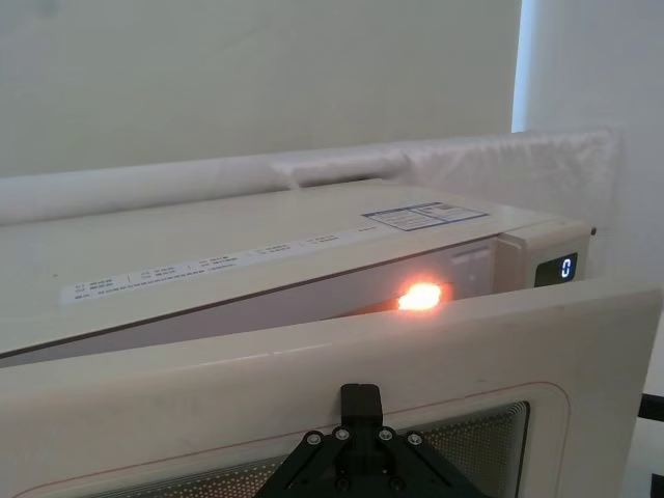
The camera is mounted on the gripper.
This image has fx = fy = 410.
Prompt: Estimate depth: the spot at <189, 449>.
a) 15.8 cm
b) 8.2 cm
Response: a) 15.8 cm

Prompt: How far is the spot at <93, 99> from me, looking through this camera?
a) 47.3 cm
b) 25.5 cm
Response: a) 47.3 cm

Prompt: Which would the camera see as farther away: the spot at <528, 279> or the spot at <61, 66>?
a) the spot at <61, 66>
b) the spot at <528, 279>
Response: a) the spot at <61, 66>

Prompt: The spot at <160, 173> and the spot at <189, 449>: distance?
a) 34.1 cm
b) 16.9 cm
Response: a) 34.1 cm

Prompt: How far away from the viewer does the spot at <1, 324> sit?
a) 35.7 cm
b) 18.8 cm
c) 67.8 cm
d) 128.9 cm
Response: b) 18.8 cm

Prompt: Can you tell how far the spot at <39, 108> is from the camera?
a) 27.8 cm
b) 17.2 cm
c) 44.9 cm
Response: c) 44.9 cm

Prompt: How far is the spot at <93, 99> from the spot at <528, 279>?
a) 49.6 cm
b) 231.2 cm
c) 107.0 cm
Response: a) 49.6 cm

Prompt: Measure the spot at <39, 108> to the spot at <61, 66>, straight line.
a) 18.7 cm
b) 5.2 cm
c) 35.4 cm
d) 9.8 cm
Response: b) 5.2 cm

